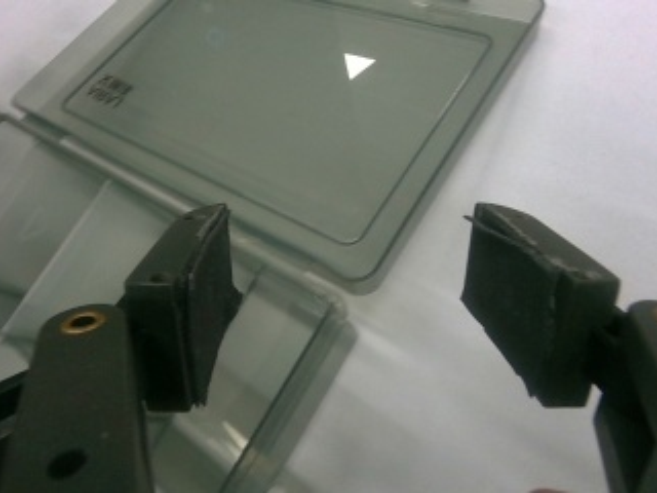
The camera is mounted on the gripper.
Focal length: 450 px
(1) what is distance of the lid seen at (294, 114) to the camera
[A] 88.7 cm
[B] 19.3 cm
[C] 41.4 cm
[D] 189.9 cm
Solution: B
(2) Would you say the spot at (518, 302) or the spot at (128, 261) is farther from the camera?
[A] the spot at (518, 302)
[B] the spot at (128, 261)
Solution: B
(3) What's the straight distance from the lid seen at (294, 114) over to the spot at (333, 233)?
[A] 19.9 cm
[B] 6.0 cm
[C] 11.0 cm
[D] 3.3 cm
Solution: B
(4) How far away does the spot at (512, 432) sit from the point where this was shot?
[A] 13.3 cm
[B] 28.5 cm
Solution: A
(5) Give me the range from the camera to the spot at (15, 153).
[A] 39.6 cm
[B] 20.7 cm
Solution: B
